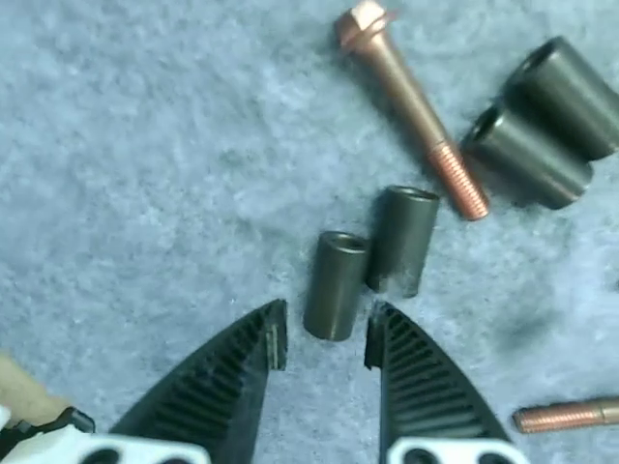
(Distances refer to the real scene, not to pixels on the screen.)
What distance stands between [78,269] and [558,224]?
168mm

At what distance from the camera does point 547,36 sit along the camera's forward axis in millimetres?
129

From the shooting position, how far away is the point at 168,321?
0.538ft

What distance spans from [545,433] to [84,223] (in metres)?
0.191

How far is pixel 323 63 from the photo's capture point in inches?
5.29

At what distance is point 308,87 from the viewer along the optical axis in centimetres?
13.7

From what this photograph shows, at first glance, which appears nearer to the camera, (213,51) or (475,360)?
(213,51)

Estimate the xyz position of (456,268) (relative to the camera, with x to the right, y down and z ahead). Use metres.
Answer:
(0.047, 0.012, 0.152)

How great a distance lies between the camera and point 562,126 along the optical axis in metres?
0.126

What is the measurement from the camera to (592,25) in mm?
128

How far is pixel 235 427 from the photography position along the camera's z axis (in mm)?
85

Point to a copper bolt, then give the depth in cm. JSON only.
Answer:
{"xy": [410, 120], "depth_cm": 13.2}

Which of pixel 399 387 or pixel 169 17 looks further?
pixel 169 17

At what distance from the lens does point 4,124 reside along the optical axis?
0.475ft

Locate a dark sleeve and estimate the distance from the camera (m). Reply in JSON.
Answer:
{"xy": [335, 285], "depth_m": 0.141}

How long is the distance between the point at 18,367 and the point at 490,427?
0.177 metres

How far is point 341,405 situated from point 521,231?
0.094 metres

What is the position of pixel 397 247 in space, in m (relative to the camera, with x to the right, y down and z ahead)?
(0.024, 0.005, 0.137)

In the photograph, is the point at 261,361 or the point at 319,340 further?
the point at 319,340
